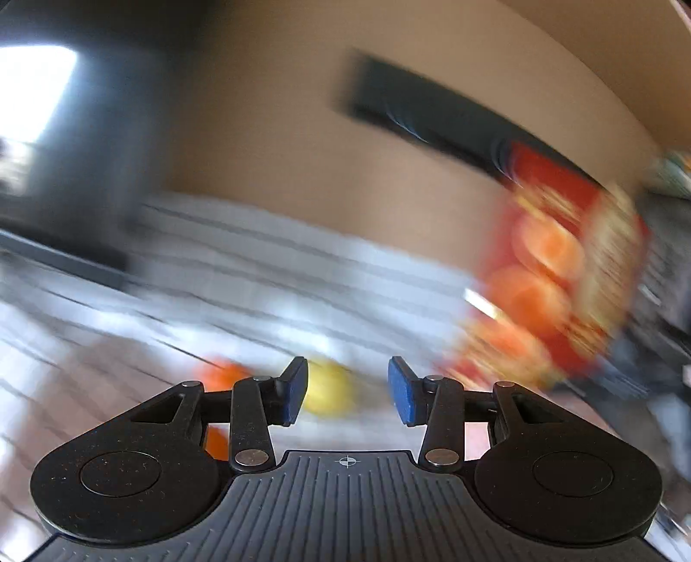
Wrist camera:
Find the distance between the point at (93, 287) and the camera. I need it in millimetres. I'd estimate 303 millimetres.
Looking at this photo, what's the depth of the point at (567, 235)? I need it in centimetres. Roughly 33.8 centimetres from the viewpoint.
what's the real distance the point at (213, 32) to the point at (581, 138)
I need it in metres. Close to 0.564 metres.
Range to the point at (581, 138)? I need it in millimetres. That's 380 millimetres.
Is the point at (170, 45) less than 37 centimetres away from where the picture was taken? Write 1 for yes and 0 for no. 1
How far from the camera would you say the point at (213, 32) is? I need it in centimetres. Approximately 29.1 centimetres.
